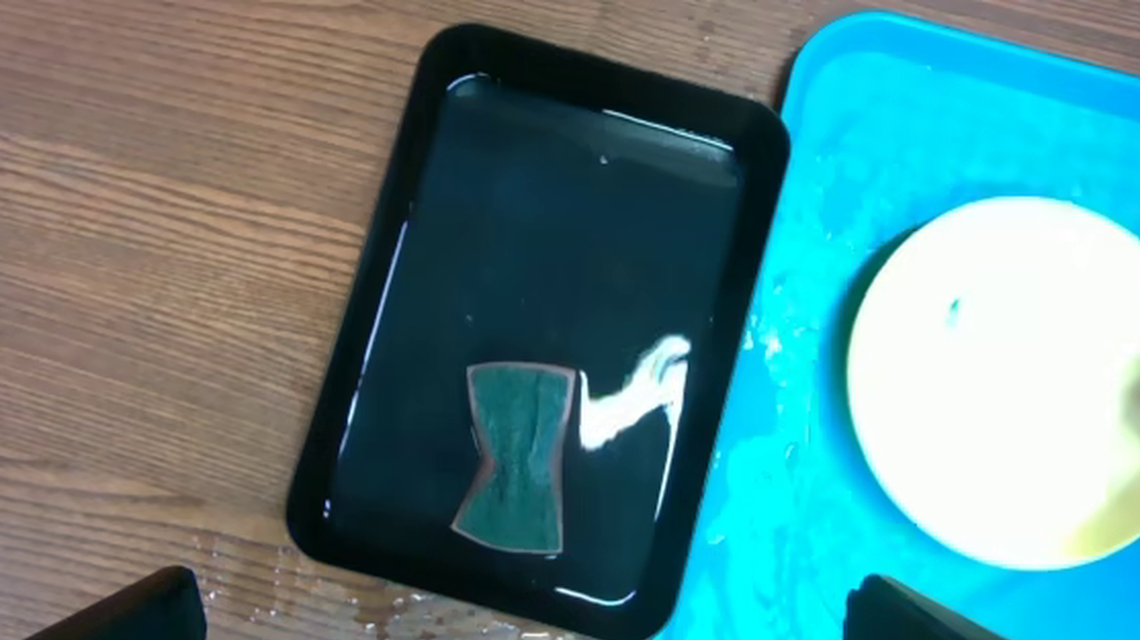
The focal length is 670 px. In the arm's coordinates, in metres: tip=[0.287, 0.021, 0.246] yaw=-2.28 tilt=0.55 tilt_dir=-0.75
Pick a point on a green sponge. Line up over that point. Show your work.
Green sponge: pixel (522, 459)
Going straight down, the gripper lands at: (510, 484)
Gap right in the image ≈ 0.005 m
Gap up in the image ≈ 0.012 m
Image right, in the arm's axes = (cos(yaw), sin(yaw)) = (cos(-2.28), sin(-2.28)) = (-0.651, -0.759)
Image up, in the arm's axes = (-sin(yaw), cos(yaw)) = (0.759, -0.651)
Move = gap right × image right + gap up × image up = 0.005 × (-0.651, -0.759) + 0.012 × (0.759, -0.651) = (0.006, -0.012) m
Goal = tip + move = (0.287, 0.021) + (0.006, -0.012) = (0.293, 0.009) m
Length of the move = √(0.006² + (-0.012)²) = 0.013 m
Lined up already (within 0.02 m)? 0.013 < 0.02, so yes
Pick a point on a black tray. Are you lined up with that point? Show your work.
Black tray: pixel (545, 244)
Going straight down, the gripper lands at: (510, 484)
Gap right in the image ≈ 0.016 m
Gap up in the image ≈ 0.124 m
Image right, in the arm's axes = (cos(yaw), sin(yaw)) = (cos(-2.28), sin(-2.28)) = (-0.651, -0.759)
Image up, in the arm's axes = (-sin(yaw), cos(yaw)) = (0.759, -0.651)
Move = gap right × image right + gap up × image up = 0.016 × (-0.651, -0.759) + 0.124 × (0.759, -0.651) = (0.084, -0.093) m
Goal = tip + move = (0.287, 0.021) + (0.084, -0.093) = (0.371, -0.072) m
Length of the move = √(0.084² + (-0.093)²) = 0.125 m
Lined up (within 0.02 m)? 0.125 ≥ 0.02, so no
